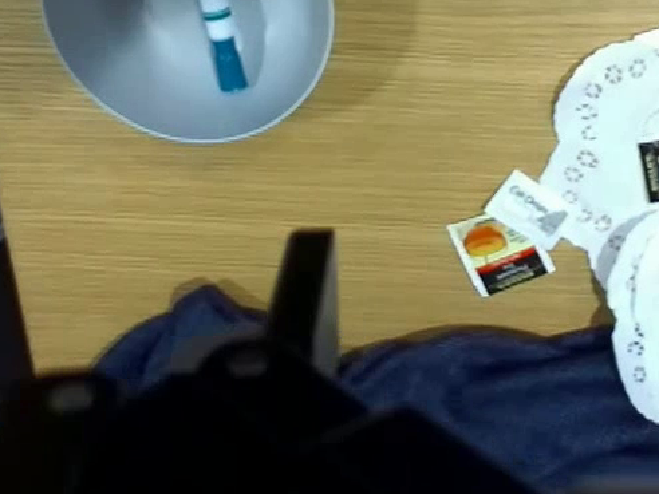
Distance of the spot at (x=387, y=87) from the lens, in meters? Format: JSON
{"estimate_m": 0.646}
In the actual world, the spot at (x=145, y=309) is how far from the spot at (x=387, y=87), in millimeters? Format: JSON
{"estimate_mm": 258}
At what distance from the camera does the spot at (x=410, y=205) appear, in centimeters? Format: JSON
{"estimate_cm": 68.7}
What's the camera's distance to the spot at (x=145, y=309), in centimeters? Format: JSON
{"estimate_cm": 75.9}
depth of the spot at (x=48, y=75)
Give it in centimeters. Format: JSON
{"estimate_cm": 67.0}
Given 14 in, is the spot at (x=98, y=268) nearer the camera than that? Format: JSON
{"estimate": false}
